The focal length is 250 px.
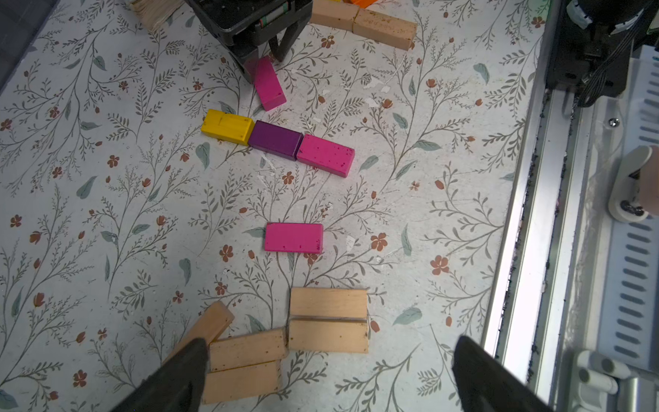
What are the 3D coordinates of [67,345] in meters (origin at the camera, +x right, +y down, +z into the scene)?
(-0.290, 0.145, 0.273)

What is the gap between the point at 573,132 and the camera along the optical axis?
0.268 meters

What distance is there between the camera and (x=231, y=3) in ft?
0.626

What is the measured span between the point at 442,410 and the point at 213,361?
0.711ft

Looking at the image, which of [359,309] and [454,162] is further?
[454,162]

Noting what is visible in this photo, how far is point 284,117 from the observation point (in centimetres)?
30.8

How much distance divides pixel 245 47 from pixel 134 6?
0.252m

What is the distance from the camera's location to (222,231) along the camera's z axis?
0.930ft

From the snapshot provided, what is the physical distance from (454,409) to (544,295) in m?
0.130

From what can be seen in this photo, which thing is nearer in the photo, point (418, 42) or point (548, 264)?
point (548, 264)

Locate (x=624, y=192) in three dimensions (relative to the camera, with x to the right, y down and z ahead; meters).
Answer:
(0.277, -0.012, 0.235)

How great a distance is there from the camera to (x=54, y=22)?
39.0 cm

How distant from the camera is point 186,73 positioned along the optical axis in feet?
1.116

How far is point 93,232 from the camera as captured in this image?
11.85 inches

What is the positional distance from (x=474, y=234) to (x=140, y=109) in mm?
435

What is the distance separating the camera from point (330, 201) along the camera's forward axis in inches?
10.94

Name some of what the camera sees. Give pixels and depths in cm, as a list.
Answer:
- tan blocks (327, 325): 23.8 cm
- loose magenta block (293, 238): 25.8 cm

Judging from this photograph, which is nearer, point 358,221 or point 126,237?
point 358,221
